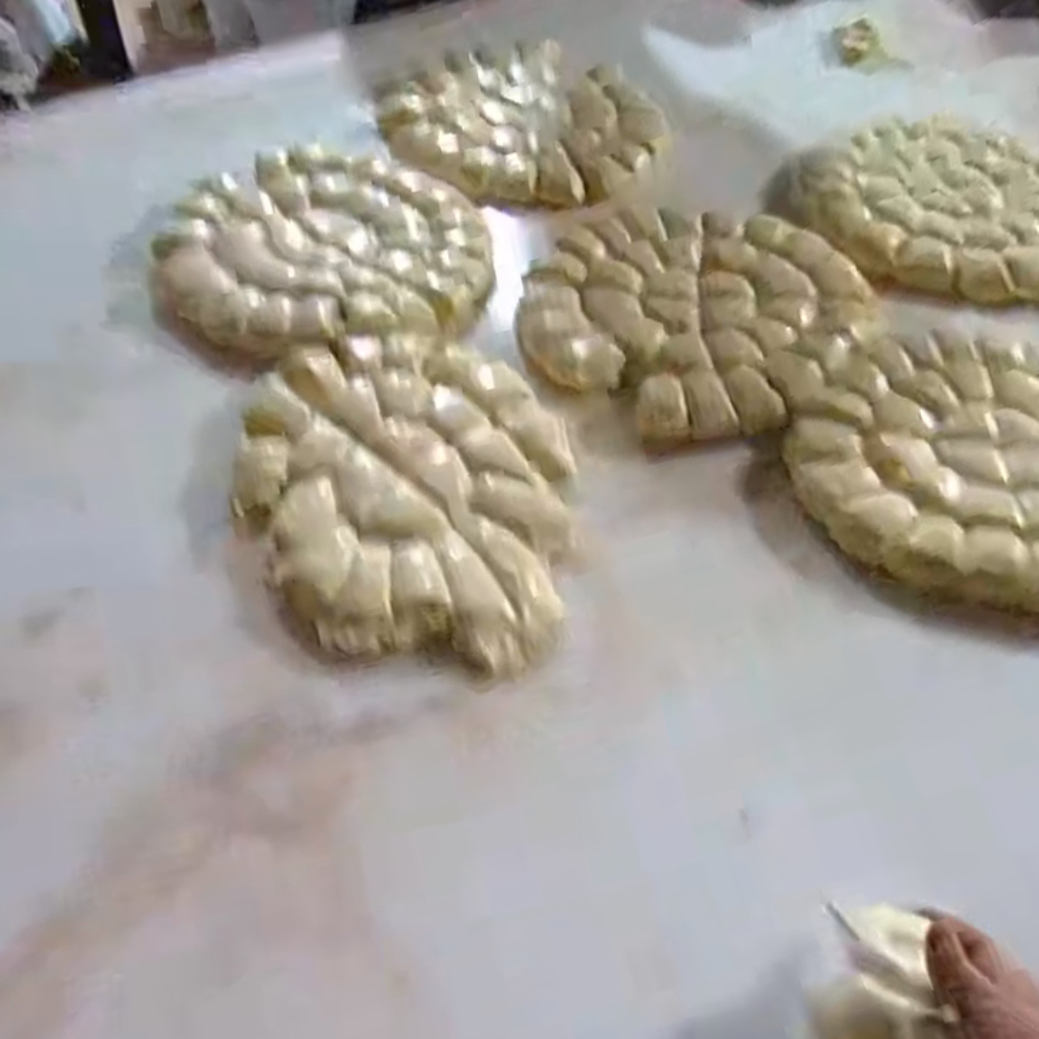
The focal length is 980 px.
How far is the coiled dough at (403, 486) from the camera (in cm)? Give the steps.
Opposite edges: (232, 512), (571, 512)
True size ≈ 23.8 cm
Apparent size = 571 - 232 = 339 px
Distance = focal length · true size / apparent size = 980 · 23.8 / 339 = 68.8 cm
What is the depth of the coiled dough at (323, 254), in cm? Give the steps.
Opposite edges: (151, 272), (489, 229)
True size ≈ 30.2 cm
Apparent size = √((489 - 151)² + (272 - 229)²) = 341 px
Distance = focal length · true size / apparent size = 980 · 30.2 / 341 = 86.8 cm
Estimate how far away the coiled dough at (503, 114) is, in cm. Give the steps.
Opposite edges: (376, 123), (667, 123)
True size ≈ 30.0 cm
Apparent size = 667 - 376 = 291 px
Distance = focal length · true size / apparent size = 980 · 30.0 / 291 = 101.0 cm
